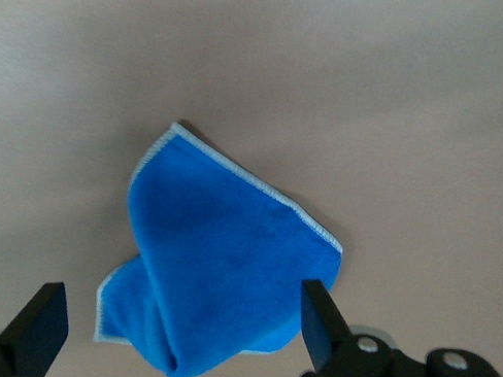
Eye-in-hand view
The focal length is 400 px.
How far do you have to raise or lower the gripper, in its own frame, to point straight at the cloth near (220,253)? down 2.4 cm
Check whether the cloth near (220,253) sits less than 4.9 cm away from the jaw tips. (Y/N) N
